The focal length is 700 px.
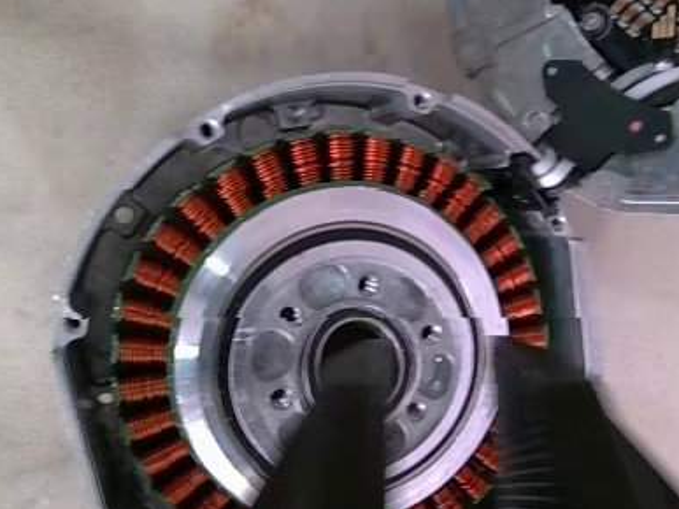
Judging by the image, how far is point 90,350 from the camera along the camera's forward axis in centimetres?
11.2

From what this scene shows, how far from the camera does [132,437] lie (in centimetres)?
10.8

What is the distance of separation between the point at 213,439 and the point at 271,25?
80 millimetres

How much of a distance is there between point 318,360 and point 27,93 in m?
0.076

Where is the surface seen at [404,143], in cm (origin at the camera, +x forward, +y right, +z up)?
(11.4, 1.1, 1.8)

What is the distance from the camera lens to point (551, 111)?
0.390ft

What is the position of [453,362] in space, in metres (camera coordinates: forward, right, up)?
(0.111, 0.018, -0.018)

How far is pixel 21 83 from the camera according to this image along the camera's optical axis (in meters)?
0.134

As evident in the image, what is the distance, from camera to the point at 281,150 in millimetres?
111

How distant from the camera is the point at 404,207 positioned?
0.111 m

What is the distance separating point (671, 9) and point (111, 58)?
0.330ft

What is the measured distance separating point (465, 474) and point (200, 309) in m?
0.050

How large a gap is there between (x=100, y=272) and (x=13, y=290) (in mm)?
32

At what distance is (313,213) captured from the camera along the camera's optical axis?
4.36 inches

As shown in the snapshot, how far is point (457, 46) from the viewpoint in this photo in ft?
0.412

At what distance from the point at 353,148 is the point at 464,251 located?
0.95 inches

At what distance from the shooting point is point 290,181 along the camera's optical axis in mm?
111

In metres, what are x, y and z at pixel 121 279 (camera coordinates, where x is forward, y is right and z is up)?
(0.111, -0.034, -0.004)
